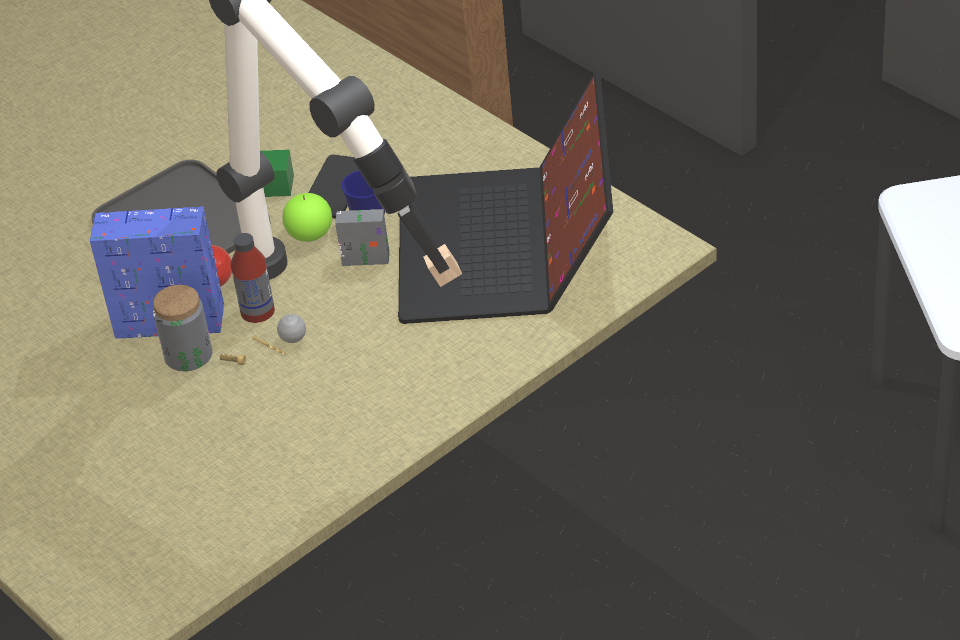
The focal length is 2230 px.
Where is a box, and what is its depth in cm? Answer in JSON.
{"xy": [362, 237], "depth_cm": 352.9}
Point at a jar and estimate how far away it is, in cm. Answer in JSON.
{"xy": [182, 328], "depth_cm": 335.3}
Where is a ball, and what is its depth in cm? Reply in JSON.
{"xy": [291, 328], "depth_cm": 341.7}
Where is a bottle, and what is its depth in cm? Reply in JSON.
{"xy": [251, 280], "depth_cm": 343.0}
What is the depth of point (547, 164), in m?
3.660
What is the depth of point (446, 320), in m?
3.454
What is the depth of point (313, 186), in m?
3.714
